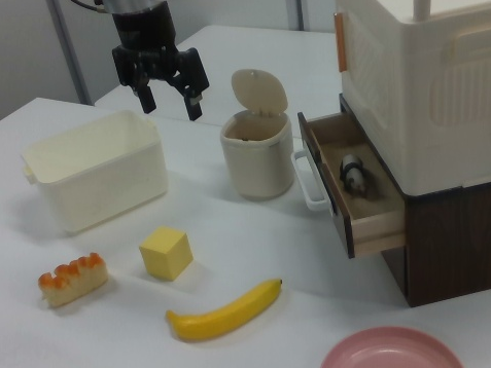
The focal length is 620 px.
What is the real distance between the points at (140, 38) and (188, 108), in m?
0.12
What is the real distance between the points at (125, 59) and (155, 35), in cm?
9.8
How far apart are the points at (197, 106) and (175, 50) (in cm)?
8.2
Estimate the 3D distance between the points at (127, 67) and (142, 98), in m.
0.05
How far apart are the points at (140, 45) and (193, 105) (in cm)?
10.9
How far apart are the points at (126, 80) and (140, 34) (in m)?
0.12
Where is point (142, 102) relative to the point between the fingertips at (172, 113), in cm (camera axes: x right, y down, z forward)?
-4.5, -1.7, 0.6
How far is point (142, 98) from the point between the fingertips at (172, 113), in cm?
5.1
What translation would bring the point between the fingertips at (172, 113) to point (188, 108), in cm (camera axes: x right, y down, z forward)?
3.1, -0.3, -4.4
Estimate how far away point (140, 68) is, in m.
0.87
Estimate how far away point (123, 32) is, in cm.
82.6
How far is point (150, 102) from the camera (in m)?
0.94
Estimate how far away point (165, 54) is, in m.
0.84
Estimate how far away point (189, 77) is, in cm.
84.0
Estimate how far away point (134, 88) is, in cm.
91.7
